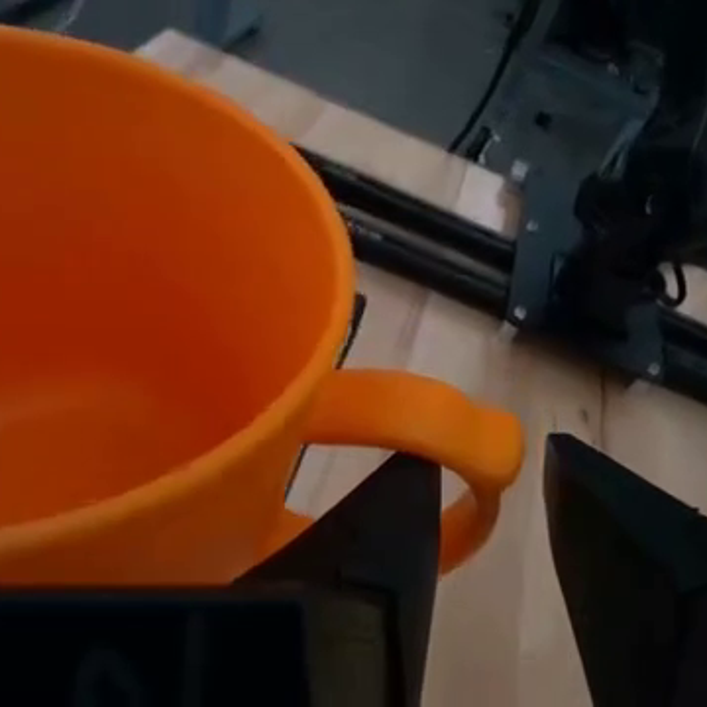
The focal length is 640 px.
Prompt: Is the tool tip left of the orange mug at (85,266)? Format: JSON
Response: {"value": false}

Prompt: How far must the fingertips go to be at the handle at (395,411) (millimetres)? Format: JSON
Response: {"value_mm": 24}

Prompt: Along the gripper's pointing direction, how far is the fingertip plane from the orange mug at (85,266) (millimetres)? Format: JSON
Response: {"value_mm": 31}

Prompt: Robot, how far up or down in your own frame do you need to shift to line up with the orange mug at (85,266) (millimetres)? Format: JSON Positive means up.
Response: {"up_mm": 29}

